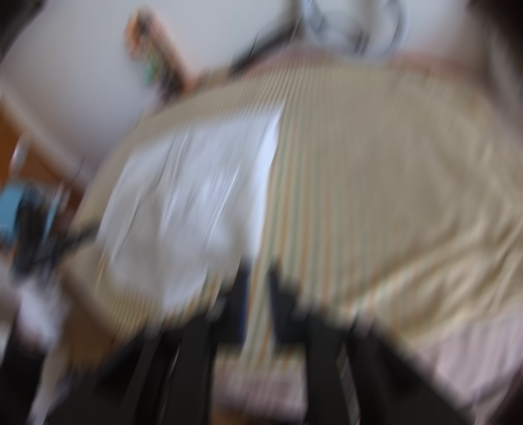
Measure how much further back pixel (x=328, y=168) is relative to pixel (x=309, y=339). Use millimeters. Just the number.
110

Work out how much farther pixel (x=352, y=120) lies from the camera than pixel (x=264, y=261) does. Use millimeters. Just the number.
36

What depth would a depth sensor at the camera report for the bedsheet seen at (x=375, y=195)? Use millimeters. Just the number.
139

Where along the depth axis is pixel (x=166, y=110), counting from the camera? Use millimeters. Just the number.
433

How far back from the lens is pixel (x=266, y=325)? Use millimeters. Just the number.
128

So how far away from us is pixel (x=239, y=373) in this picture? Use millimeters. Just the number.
116

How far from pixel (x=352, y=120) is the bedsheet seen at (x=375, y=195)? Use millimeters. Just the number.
104

